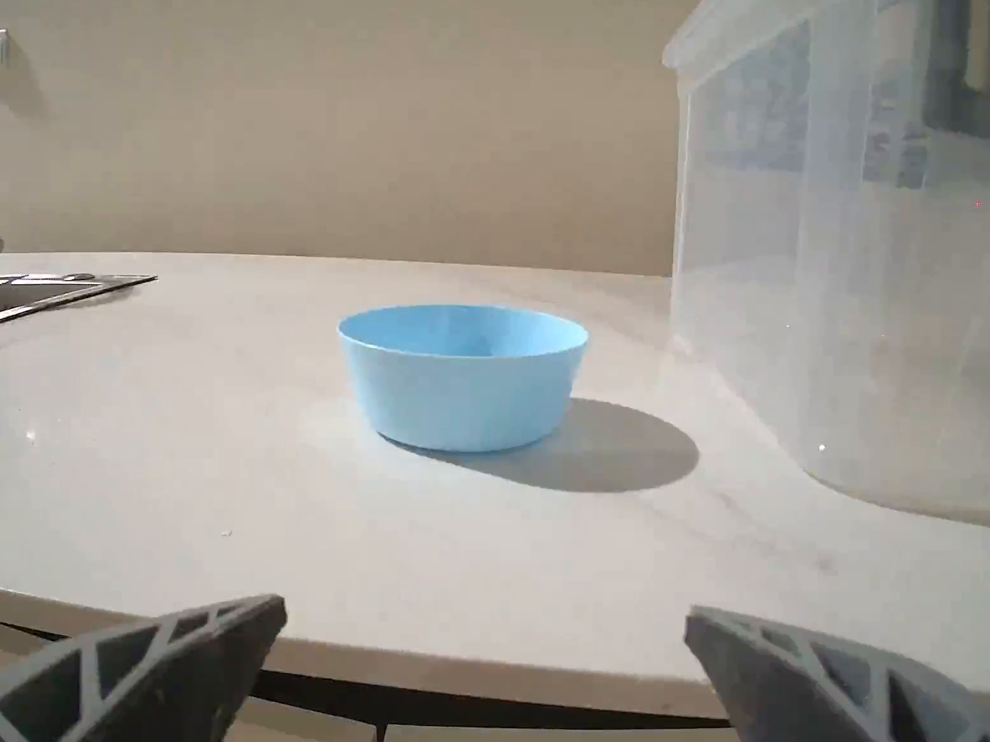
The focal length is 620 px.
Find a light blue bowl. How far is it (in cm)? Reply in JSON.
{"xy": [447, 378], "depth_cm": 24.6}
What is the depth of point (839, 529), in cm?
22.5
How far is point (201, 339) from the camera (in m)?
0.450
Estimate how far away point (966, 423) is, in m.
0.223
